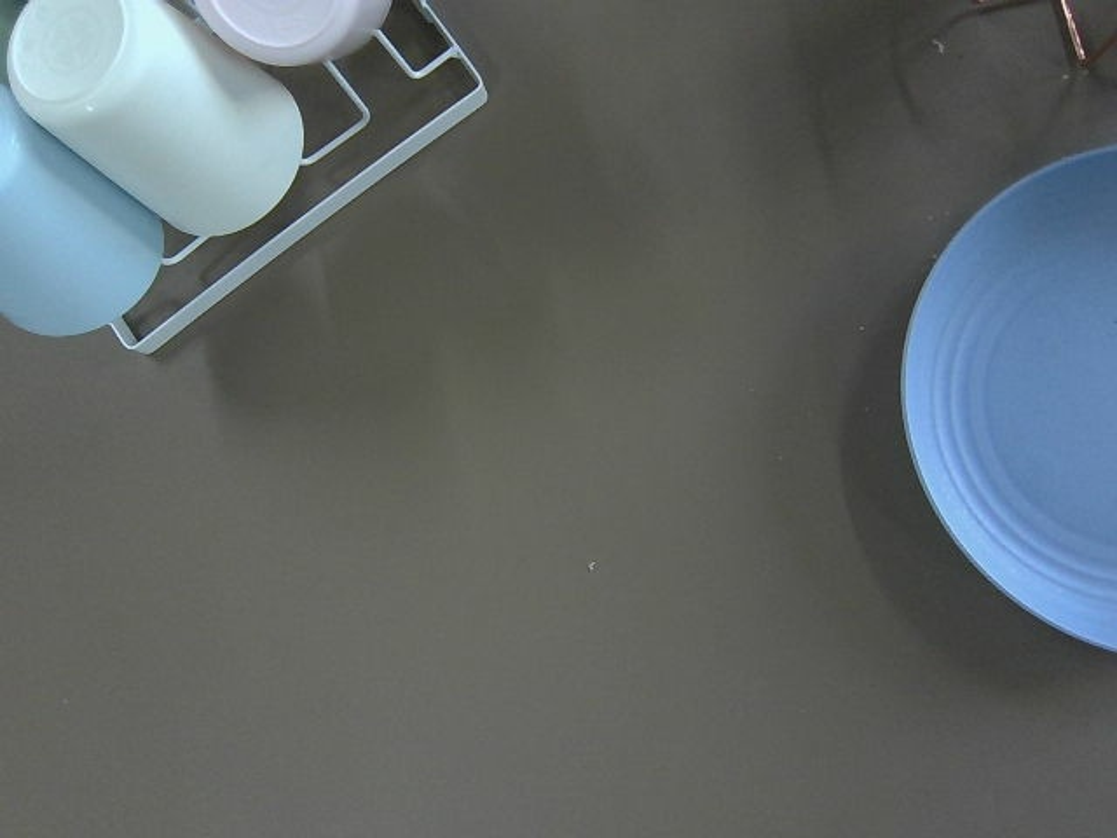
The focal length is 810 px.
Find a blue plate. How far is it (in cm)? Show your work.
Position in the image: (1009, 353)
Endpoints: (1009, 189), (1009, 596)
Apparent span = 596 - 189 = 407 px
Real span ≈ 17.9 cm
Depth = focal length · real span / apparent span = 810 · 17.9 / 407 = 35.6 cm
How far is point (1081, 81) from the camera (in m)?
0.389
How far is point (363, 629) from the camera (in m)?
0.400
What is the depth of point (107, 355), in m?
0.429
